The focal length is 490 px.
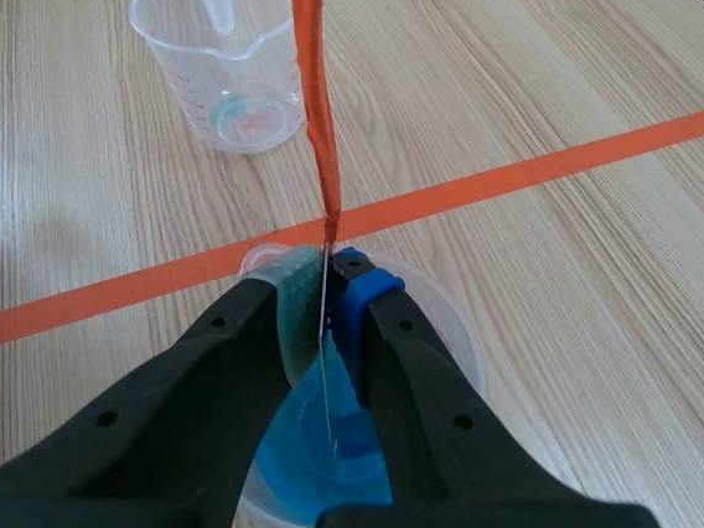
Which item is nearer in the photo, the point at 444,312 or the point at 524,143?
the point at 444,312

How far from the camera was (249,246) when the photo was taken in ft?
0.922

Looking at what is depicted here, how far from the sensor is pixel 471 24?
377 mm

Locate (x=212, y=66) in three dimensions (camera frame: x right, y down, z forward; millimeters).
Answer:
(-68, -97, 238)

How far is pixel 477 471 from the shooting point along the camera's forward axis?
0.190ft

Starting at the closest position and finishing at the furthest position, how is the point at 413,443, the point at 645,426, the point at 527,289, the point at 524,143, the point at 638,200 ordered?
the point at 413,443 → the point at 645,426 → the point at 527,289 → the point at 638,200 → the point at 524,143

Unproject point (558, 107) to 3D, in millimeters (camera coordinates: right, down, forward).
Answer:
(144, -109, 329)

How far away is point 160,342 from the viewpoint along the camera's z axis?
0.834 feet

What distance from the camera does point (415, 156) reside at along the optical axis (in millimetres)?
310

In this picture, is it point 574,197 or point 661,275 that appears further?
point 574,197

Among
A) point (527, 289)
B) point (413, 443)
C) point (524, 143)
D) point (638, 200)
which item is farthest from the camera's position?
point (524, 143)

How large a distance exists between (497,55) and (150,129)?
256 millimetres

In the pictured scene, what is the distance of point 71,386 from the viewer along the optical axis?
24.5 cm

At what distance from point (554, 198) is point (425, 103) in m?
0.111

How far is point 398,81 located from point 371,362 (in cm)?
29.2

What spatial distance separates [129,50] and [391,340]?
1.248 ft

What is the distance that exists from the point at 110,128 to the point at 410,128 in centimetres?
20.3

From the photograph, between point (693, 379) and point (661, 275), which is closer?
point (693, 379)

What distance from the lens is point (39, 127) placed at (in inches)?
13.16

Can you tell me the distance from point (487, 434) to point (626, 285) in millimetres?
237

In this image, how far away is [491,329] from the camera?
0.823 feet

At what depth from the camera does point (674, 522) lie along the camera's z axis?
0.666ft

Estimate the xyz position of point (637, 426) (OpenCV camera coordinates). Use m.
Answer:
(0.136, 0.078, 0.223)
